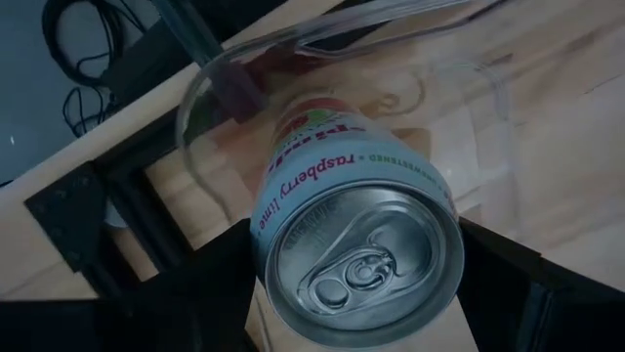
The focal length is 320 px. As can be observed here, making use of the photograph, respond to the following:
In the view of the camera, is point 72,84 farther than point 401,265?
Yes

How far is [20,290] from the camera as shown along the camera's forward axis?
0.877 ft

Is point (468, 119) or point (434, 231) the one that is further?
point (468, 119)

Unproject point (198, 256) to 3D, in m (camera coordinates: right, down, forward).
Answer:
(-0.028, 0.019, 0.077)

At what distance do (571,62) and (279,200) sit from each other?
8.13 inches

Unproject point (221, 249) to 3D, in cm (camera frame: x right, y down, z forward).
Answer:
(-2.4, 1.8, 8.1)

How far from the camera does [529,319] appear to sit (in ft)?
0.208

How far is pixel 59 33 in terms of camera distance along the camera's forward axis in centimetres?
101.1

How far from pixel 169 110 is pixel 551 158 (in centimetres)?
24.7

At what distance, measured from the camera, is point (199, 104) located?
7.67 inches

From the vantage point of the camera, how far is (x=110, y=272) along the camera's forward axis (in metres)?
0.238

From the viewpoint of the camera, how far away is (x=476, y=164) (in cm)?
20.4

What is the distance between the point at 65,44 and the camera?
1017 mm

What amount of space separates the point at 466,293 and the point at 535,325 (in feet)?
0.084

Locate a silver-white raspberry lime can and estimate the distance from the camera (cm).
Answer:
(356, 235), 8.0 cm

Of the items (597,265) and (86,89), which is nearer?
(597,265)

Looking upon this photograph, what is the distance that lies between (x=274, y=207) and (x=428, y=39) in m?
0.165

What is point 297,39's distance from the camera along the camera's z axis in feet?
0.593
